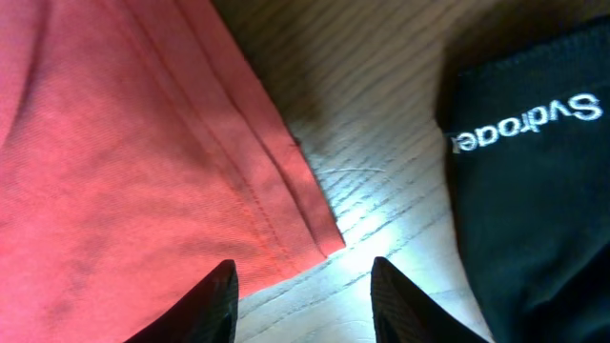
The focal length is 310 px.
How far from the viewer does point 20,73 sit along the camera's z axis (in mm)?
101

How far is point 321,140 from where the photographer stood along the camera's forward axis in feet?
0.394

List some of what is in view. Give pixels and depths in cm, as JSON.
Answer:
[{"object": "black garment", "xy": [534, 191], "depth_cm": 11.7}]

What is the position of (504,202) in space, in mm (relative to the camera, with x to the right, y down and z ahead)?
(80, 13, 121)

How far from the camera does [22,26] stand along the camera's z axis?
9.6 centimetres

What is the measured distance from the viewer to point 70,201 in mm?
120

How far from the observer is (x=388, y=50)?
0.357 feet

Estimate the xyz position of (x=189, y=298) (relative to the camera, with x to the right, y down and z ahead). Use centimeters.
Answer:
(-2.5, 2.9, 6.9)

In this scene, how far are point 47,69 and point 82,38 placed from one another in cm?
1.6

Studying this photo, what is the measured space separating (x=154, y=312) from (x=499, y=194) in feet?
0.528

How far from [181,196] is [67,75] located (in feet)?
0.185

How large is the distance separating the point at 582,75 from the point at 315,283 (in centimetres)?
12.9

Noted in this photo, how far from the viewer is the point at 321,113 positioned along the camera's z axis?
11.6 centimetres

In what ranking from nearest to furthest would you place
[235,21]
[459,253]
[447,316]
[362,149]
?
[447,316] → [235,21] → [362,149] → [459,253]

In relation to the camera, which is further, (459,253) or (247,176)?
(459,253)

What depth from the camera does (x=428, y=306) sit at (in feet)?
0.212

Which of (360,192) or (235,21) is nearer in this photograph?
(235,21)

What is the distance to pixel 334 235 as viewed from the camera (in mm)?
138
